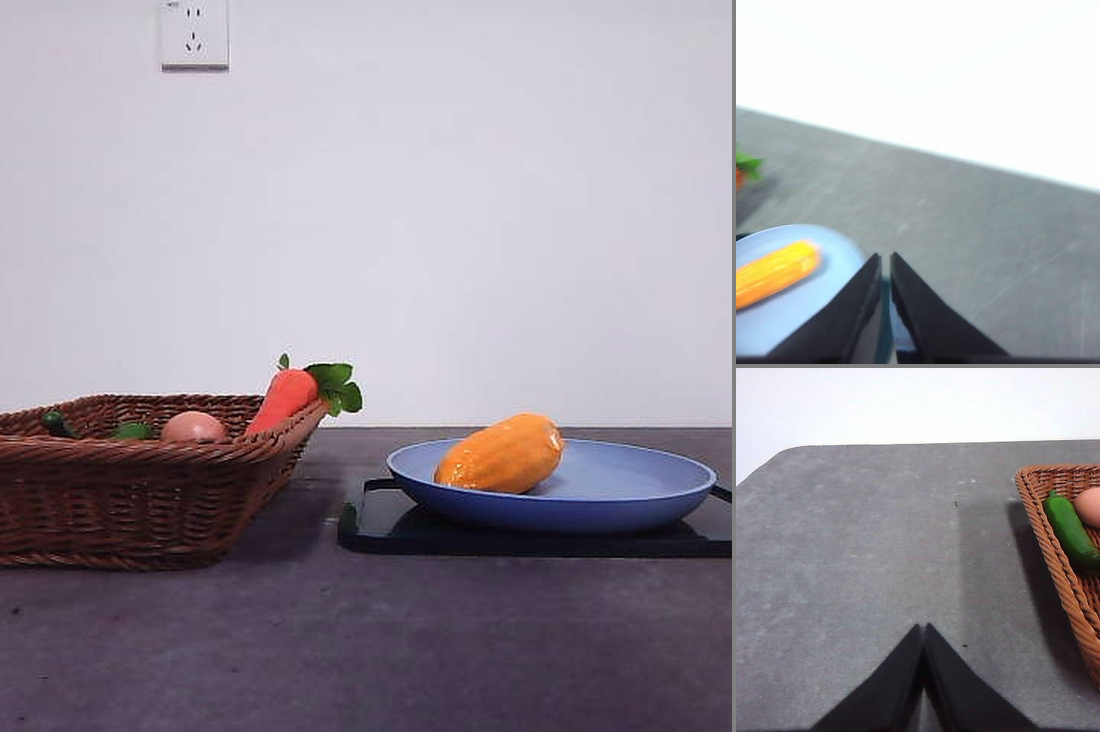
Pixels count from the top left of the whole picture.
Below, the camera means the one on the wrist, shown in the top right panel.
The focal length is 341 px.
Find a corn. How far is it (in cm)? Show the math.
Position in the image: (760, 277)
Endpoints: (750, 262), (766, 297)
Span in pixels = √((766 - 750)² + (297 - 262)²) = 38 px
Actual span ≈ 4.4 cm
Distance = focal length × actual span / span in pixels = 341 × 4.4 / 38 = 39.5 cm
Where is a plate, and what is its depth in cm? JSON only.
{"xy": [749, 323], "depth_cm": 38.6}
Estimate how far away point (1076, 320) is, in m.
0.440
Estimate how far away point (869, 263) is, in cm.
11.0
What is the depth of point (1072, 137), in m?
0.643
